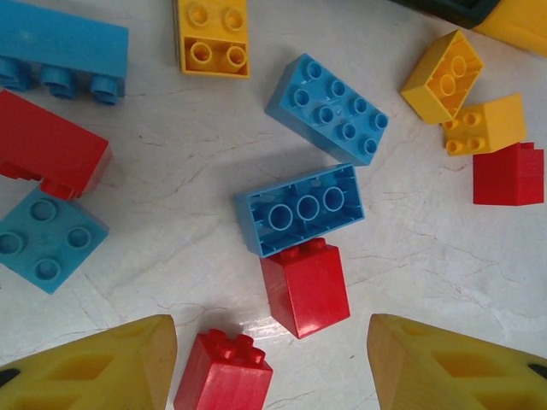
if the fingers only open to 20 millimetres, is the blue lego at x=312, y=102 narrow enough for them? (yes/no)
no
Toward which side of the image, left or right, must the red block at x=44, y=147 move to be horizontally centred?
right
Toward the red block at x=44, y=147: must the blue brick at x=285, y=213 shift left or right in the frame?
left
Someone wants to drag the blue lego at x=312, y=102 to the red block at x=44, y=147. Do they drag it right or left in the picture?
left
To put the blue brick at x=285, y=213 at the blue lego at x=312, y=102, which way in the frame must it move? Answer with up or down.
up
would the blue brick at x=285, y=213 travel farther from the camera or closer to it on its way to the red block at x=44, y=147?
closer
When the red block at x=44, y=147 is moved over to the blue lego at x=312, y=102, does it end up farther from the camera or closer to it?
farther
